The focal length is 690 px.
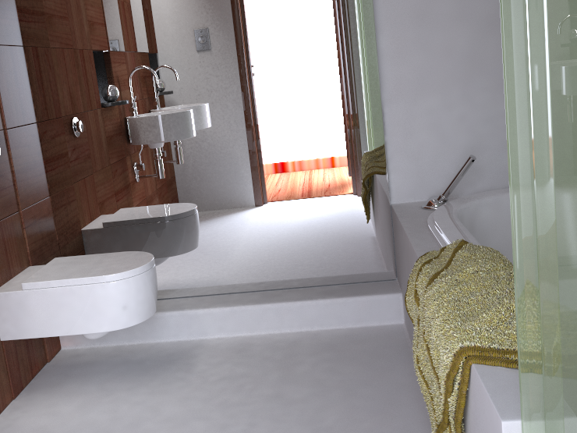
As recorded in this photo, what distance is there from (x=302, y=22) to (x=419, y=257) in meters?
1.14

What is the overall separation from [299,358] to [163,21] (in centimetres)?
143

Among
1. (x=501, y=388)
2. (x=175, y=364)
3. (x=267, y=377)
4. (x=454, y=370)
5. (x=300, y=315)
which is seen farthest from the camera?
(x=300, y=315)

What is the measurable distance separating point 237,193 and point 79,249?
742 mm

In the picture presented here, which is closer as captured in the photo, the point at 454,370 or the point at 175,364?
the point at 454,370

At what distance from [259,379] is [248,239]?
685mm

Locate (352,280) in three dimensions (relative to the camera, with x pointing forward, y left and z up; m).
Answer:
(2.95, -0.27, -0.27)

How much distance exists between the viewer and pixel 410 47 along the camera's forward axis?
9.04ft

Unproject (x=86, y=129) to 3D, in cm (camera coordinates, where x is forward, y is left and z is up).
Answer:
(286, 85, 36)

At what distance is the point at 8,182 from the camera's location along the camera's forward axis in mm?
2568

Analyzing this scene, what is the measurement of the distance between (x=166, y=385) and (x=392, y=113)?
1.38m

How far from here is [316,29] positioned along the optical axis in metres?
2.73

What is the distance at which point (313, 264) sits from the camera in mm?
2944

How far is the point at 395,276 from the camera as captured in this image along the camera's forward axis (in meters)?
2.94

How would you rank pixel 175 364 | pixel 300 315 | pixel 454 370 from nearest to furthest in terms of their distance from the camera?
pixel 454 370 → pixel 175 364 → pixel 300 315

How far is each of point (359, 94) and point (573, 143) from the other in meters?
1.95

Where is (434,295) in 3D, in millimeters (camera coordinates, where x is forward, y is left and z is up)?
(1731, -359, -193)

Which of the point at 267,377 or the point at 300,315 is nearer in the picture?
the point at 267,377

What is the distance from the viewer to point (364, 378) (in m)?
2.37

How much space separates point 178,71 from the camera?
2788 mm

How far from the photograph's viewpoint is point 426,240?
229 cm

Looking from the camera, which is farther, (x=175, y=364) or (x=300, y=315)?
(x=300, y=315)

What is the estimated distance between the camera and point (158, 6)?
273 centimetres
